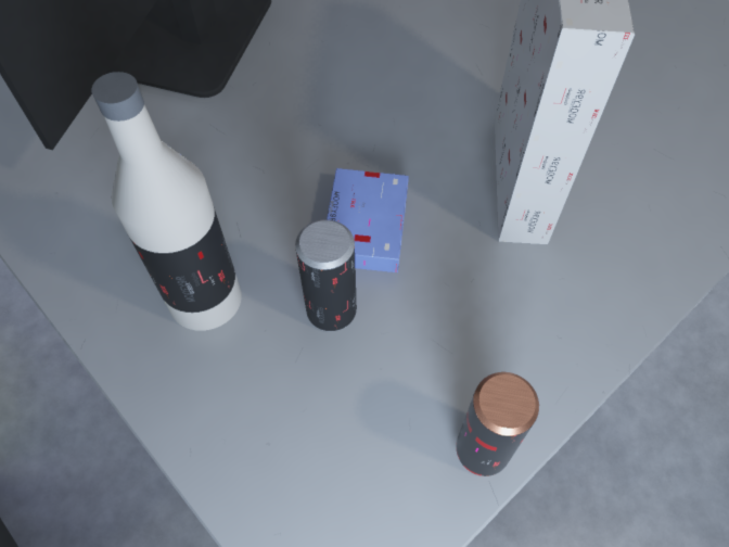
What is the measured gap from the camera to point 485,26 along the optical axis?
3.139 ft

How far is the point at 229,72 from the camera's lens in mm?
896

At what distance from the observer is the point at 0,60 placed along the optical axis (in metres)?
0.619

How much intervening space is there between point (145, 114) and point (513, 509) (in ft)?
4.021

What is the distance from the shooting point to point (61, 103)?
2.342ft

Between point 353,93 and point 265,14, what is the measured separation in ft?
0.633

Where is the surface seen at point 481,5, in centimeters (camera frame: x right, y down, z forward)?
(17.0, -38.9, 97.9)

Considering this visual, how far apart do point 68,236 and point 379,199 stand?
13.63 inches

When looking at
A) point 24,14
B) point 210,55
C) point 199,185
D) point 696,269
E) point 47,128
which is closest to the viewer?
point 199,185

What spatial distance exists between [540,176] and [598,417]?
1043 millimetres

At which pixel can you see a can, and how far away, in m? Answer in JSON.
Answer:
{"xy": [328, 274], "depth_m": 0.609}

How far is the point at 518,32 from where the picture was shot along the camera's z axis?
0.721 m

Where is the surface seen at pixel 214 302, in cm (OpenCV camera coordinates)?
(-14.7, 2.8, 67.8)

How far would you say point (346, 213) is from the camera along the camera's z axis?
757 mm

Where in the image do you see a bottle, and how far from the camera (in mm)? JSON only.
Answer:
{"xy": [167, 212], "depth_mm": 550}

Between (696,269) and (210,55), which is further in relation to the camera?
(210,55)

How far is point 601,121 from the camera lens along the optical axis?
34.08 inches

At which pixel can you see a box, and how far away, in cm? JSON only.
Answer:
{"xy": [371, 215], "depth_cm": 75.6}

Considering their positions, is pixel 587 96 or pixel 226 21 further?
pixel 226 21

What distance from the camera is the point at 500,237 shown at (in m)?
0.762
